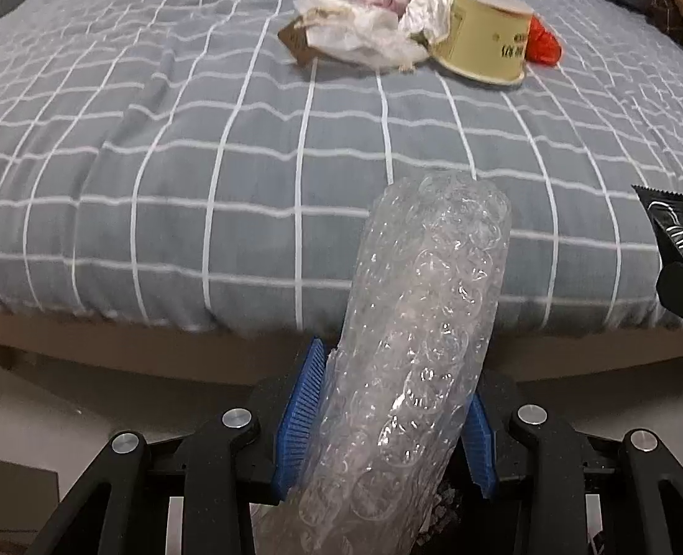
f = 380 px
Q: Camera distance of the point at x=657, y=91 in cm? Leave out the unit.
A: 33.0
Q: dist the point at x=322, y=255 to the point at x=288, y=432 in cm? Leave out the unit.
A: 12.1
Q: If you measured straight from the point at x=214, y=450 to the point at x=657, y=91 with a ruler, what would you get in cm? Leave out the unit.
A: 58.1
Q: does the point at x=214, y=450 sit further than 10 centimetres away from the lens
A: No.
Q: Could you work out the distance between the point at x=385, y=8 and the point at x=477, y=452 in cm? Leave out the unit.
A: 35.4
